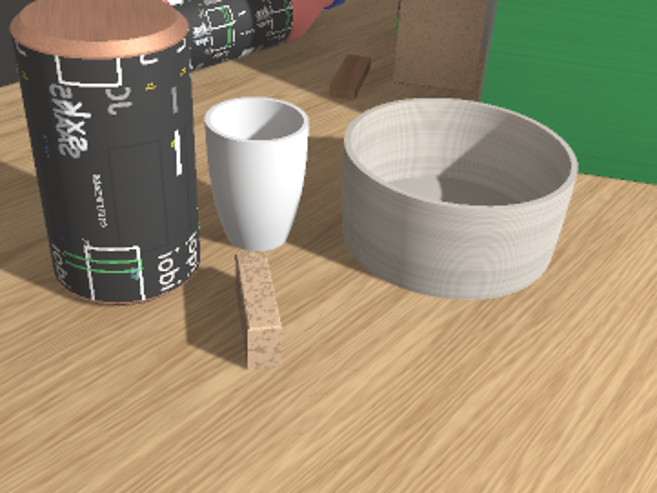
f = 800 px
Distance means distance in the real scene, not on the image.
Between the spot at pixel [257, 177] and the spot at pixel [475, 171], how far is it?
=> Approximately 149 millimetres
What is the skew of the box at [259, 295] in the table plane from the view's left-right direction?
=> Approximately 79 degrees
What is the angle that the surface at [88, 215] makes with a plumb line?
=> Approximately 0 degrees
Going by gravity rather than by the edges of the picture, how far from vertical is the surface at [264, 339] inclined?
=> Approximately 1 degree
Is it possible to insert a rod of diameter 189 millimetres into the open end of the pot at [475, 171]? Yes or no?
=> No
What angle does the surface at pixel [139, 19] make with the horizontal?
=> Approximately 0 degrees
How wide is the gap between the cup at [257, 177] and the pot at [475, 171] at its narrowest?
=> Approximately 18 millimetres
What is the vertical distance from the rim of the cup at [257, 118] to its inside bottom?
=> Approximately 59 millimetres
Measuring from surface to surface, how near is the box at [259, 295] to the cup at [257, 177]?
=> Approximately 25 millimetres
